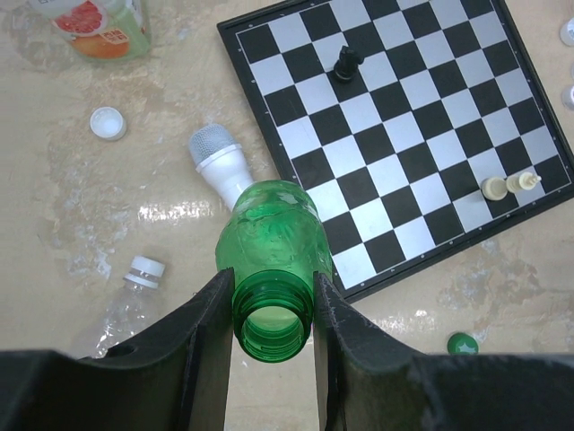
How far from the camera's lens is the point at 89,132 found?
1.165 feet

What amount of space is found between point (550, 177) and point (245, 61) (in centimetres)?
35.6

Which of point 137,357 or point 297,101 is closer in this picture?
point 137,357

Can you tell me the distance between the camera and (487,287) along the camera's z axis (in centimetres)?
39.1

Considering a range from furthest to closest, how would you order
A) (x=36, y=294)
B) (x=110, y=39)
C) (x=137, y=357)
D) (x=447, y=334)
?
(x=447, y=334)
(x=36, y=294)
(x=110, y=39)
(x=137, y=357)

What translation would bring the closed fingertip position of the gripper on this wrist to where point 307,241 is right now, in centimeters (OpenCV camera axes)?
(1.5, -1.4, 1.2)

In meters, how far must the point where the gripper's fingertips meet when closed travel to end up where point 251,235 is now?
0.02

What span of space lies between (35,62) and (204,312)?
39.7 centimetres

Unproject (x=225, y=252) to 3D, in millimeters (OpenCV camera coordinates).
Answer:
(-31, 16, 162)

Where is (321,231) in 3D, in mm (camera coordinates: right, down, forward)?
(15, 7, 180)

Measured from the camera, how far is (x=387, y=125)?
0.37 meters

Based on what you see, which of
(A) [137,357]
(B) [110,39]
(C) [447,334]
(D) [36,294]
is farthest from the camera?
(C) [447,334]

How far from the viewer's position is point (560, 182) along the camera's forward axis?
0.39m

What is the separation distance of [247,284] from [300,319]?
0.077 ft

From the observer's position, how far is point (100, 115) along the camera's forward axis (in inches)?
13.59

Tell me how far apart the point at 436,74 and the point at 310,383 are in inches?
14.08

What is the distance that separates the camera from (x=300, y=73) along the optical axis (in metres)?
0.36

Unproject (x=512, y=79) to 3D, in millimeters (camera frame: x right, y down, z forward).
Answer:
(247, -156, 388)

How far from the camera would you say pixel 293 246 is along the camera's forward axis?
15.4 cm

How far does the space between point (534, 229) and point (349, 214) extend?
228 mm

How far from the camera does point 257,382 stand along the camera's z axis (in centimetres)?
35.7

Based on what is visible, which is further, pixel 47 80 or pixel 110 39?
pixel 47 80

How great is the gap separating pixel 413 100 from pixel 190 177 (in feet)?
0.82

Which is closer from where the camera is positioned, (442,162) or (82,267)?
(82,267)

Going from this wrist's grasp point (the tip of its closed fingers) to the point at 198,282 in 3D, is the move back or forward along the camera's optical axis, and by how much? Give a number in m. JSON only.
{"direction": "forward", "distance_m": 0.209}

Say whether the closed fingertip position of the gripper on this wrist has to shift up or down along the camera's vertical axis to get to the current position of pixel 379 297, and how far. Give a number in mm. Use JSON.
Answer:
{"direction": "down", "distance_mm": 61}

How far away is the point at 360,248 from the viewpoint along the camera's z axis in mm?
357
